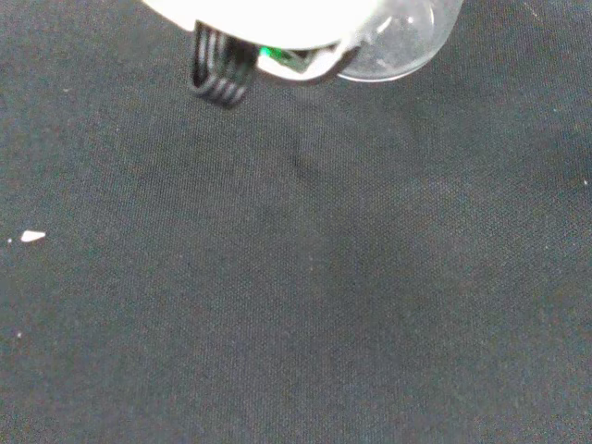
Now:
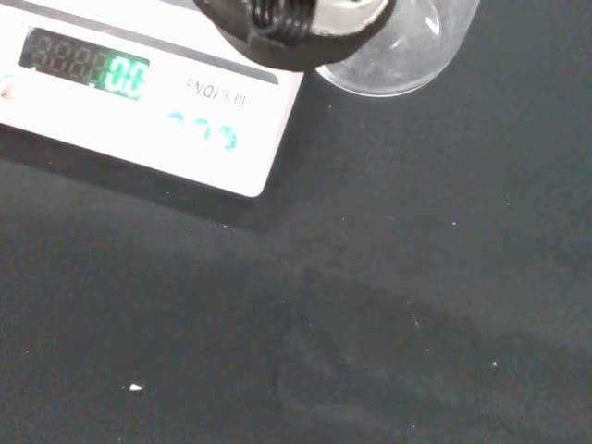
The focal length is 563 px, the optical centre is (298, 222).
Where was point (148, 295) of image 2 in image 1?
[28, 80]
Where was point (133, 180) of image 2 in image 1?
out of view
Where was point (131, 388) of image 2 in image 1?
[24, 237]
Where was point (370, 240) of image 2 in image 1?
out of view
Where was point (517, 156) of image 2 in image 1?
out of view
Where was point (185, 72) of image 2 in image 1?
out of view
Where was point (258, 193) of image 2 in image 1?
out of view
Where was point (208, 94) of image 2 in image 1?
out of view
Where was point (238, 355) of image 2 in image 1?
[217, 142]
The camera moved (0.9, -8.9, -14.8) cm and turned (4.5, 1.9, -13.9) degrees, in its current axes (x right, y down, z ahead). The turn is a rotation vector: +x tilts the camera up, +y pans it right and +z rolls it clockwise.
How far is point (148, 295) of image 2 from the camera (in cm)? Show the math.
In image 1: (28, 80)
Lens distortion: small
Corrected for the turn = (28, 80) rotated by (-4.5, -1.9, 13.9) degrees = (48, 62)
Parallax in y = 62 - 295 = -233 px
Pixels from centre = 62 - 222 = -160 px
Depth = (focal length * move down - pixels from centre * move ahead) / parallax = (563 * (-8.9) - (-160) * (-14.8)) / (-233) = (-5010.7 - 2368) / (-233) = -7378.7 / (-233) = 31.7 cm
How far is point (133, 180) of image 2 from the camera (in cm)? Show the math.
In image 1: out of view, so can't triangulate
Depth by eye ≈ 34.8 cm
